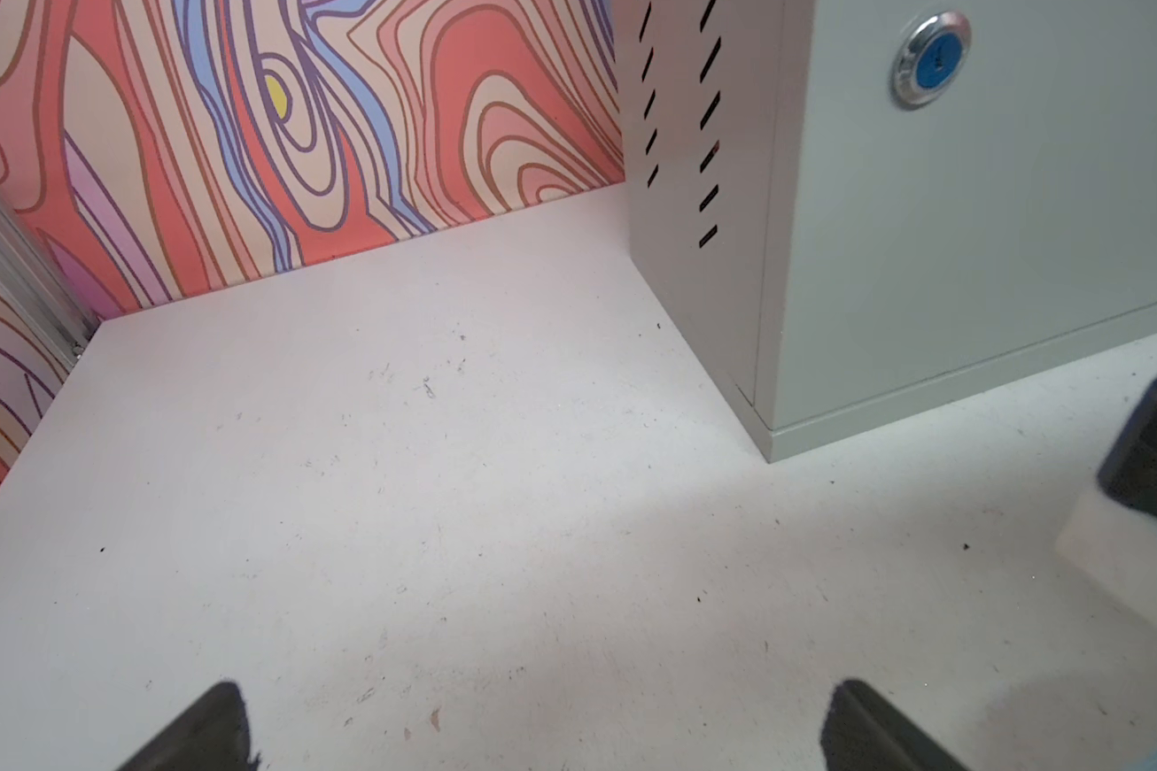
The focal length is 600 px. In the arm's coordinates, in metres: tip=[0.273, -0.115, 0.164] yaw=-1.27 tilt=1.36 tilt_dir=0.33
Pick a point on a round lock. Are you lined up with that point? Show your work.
Round lock: at (936, 45)
Spot straight below the gripper: below the image
Offset right in the image: about 0.138 m
Offset up in the image: about 0.170 m
Image right, in the arm's axes = (cos(yaw), sin(yaw)) = (cos(-1.27), sin(-1.27)) = (0.296, -0.955)
Image up, in the arm's axes = (-sin(yaw), cos(yaw)) = (0.955, 0.296)
Move = offset right * image right + offset up * image up = 0.138 * (0.296, -0.955) + 0.170 * (0.955, 0.296) = (0.203, -0.081) m
Goal = tip + move = (0.273, -0.115) + (0.203, -0.081) = (0.476, -0.196) m
Distance to move = sqrt(0.203^2 + (-0.081)^2) = 0.219 m
Lined up (within 0.02 m)? 0.219 >= 0.02, so no
